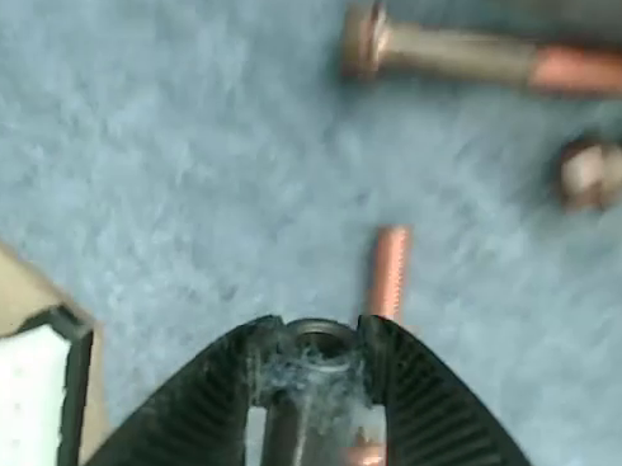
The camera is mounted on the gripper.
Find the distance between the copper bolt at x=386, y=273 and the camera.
about 15.4 cm
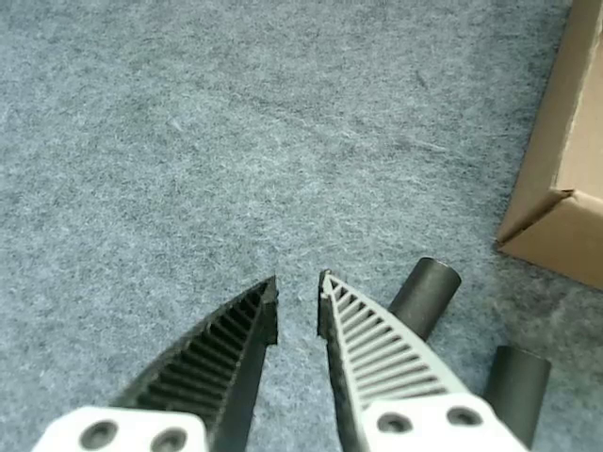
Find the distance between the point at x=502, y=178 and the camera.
about 18.6 cm
